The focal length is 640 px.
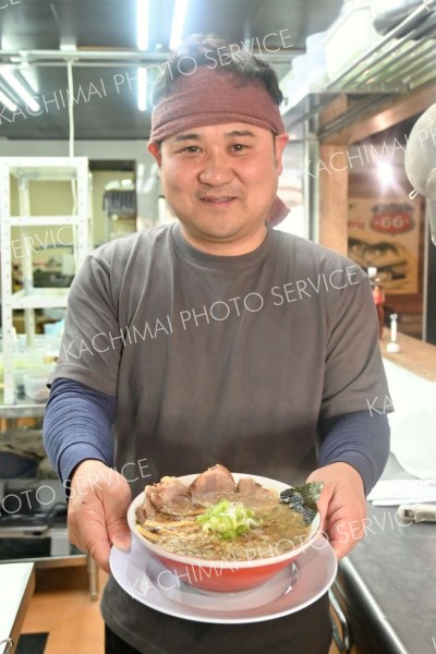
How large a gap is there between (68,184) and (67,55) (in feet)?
12.7

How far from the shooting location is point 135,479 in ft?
4.31

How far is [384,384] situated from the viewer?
1.27m

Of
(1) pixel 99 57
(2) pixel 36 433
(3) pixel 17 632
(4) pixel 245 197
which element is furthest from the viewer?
(2) pixel 36 433

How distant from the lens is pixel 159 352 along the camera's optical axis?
126 centimetres

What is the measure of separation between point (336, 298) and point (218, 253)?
0.84ft

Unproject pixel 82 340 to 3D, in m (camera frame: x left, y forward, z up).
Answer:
(0.26, 1.23, -0.03)

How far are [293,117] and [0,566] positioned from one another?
214 cm

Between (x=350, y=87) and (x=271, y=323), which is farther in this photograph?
(x=350, y=87)

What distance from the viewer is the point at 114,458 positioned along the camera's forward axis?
4.30 feet

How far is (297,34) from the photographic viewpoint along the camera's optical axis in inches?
106

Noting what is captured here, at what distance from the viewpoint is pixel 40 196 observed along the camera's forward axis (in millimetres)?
6715

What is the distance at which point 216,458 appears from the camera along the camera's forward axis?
1.27 m

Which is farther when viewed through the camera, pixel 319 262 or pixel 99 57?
pixel 99 57

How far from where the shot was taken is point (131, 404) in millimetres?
1278

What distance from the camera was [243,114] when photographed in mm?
1209

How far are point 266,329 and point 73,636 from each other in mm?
2004

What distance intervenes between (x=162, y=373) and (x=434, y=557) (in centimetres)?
68

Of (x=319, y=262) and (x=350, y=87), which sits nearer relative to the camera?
(x=319, y=262)

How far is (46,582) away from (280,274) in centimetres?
238

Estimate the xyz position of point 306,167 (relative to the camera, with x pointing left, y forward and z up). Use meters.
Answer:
(-0.45, 3.23, 0.81)

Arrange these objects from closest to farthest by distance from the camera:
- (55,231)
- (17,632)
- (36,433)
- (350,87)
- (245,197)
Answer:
1. (245,197)
2. (17,632)
3. (350,87)
4. (36,433)
5. (55,231)

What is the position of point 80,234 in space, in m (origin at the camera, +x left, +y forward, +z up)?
(0.60, 2.79, 0.40)
